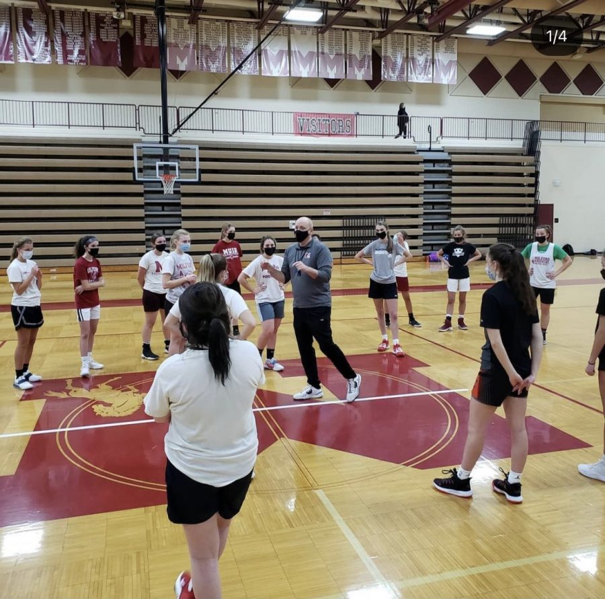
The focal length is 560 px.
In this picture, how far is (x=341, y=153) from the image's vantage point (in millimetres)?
22500

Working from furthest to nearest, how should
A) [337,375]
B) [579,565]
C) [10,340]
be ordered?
[10,340] → [337,375] → [579,565]

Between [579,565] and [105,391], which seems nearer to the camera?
[579,565]

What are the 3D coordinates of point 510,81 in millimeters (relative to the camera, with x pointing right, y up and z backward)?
(9118, 9560, -24453)

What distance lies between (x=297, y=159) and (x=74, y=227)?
8.65 meters

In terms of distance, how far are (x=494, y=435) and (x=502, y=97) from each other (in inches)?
897

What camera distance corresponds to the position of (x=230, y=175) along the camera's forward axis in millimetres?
21125

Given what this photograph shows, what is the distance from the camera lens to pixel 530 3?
19.0 metres

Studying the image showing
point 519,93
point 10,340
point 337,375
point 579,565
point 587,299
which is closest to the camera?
point 579,565

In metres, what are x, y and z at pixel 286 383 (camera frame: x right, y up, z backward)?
(-0.19, -1.03, -6.78)

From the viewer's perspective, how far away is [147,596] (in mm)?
2934

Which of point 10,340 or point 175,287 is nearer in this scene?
point 175,287

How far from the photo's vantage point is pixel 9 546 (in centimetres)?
344

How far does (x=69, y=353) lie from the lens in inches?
329

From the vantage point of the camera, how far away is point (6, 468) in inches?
179

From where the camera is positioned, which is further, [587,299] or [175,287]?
[587,299]

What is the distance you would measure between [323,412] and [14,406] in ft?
11.0

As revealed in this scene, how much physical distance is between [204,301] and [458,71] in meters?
24.6

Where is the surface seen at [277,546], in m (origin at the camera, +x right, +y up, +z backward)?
(-0.15, -1.51, -3.42)

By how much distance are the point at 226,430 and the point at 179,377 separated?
0.30 meters

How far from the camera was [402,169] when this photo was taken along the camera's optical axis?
74.8ft

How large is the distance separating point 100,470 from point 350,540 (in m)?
2.18

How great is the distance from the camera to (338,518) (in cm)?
373
